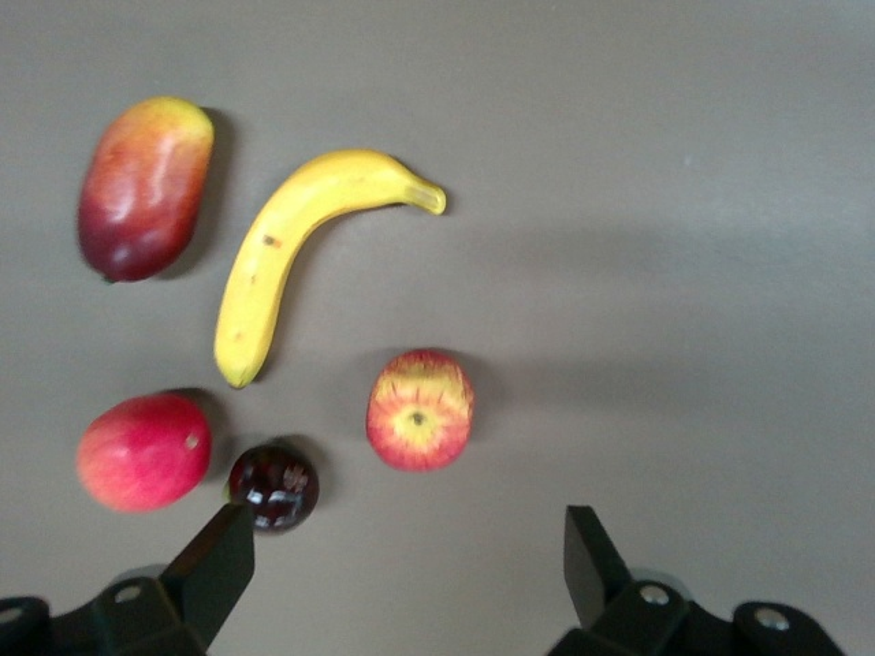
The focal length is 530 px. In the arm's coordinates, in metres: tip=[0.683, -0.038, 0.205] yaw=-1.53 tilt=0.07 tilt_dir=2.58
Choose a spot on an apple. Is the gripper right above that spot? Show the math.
Apple: pixel (420, 407)
Spot straight below the gripper: (434, 403)
Error right in the image ~ -0.008 m
Error up in the image ~ -0.003 m
Image right, in the arm's axes = (cos(yaw), sin(yaw)) = (cos(-1.53), sin(-1.53)) = (0.041, -0.999)
Image up, in the arm's axes = (-sin(yaw), cos(yaw)) = (0.999, 0.041)
Move = error right * image right + error up * image up = -0.008 * (0.041, -0.999) + (-0.003) * (0.999, 0.041) = (-0.003, 0.008) m
Target = tip + move = (0.683, -0.038) + (-0.003, 0.008) = (0.680, -0.030) m
Distance to move = sqrt((-0.003)**2 + 0.008**2) = 0.009 m
Lined up (within 0.02 m)? 0.009 < 0.02, so yes
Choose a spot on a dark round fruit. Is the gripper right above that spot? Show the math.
Dark round fruit: pixel (271, 487)
Spot straight below the gripper: (434, 403)
Error right in the image ~ -0.108 m
Error up in the image ~ -0.060 m
Image right, in the arm's axes = (cos(yaw), sin(yaw)) = (cos(-1.53), sin(-1.53)) = (0.041, -0.999)
Image up, in the arm's axes = (-sin(yaw), cos(yaw)) = (0.999, 0.041)
Move = error right * image right + error up * image up = -0.108 * (0.041, -0.999) + (-0.060) * (0.999, 0.041) = (-0.064, 0.105) m
Target = tip + move = (0.683, -0.038) + (-0.064, 0.105) = (0.619, 0.067) m
Distance to move = sqrt((-0.064)**2 + 0.105**2) = 0.123 m
Lined up (within 0.02 m)? 0.123 >= 0.02, so no
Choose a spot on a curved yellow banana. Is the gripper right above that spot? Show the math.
Curved yellow banana: pixel (294, 246)
Spot straight below the gripper: (434, 403)
Error right in the image ~ -0.086 m
Error up in the image ~ 0.094 m
Image right, in the arm's axes = (cos(yaw), sin(yaw)) = (cos(-1.53), sin(-1.53)) = (0.041, -0.999)
Image up, in the arm's axes = (-sin(yaw), cos(yaw)) = (0.999, 0.041)
Move = error right * image right + error up * image up = -0.086 * (0.041, -0.999) + 0.094 * (0.999, 0.041) = (0.090, 0.090) m
Target = tip + move = (0.683, -0.038) + (0.090, 0.090) = (0.773, 0.052) m
Distance to move = sqrt(0.090**2 + 0.090**2) = 0.127 m
Lined up (within 0.02 m)? 0.127 >= 0.02, so no
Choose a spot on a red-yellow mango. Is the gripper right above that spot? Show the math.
Red-yellow mango: pixel (144, 185)
Spot straight below the gripper: (434, 403)
Error right in the image ~ -0.168 m
Error up in the image ~ 0.130 m
Image right, in the arm's axes = (cos(yaw), sin(yaw)) = (cos(-1.53), sin(-1.53)) = (0.041, -0.999)
Image up, in the arm's axes = (-sin(yaw), cos(yaw)) = (0.999, 0.041)
Move = error right * image right + error up * image up = -0.168 * (0.041, -0.999) + 0.130 * (0.999, 0.041) = (0.123, 0.173) m
Target = tip + move = (0.683, -0.038) + (0.123, 0.173) = (0.806, 0.135) m
Distance to move = sqrt(0.123**2 + 0.173**2) = 0.212 m
Lined up (within 0.02 m)? 0.212 >= 0.02, so no
